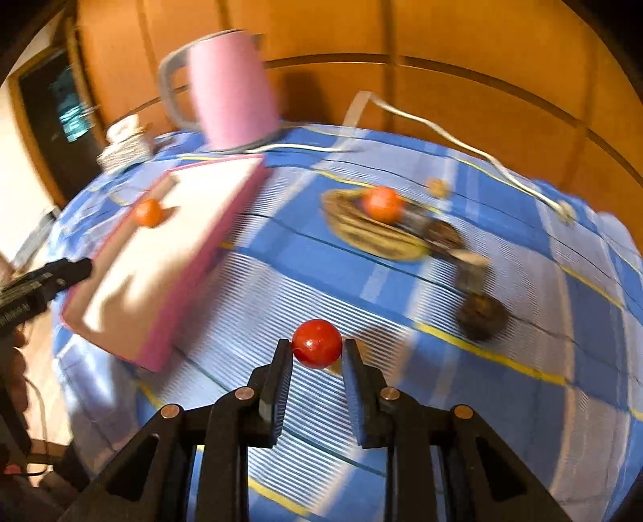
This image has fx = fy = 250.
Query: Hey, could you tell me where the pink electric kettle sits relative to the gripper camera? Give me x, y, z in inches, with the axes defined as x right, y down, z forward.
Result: -5.3, -11.6, 12.0
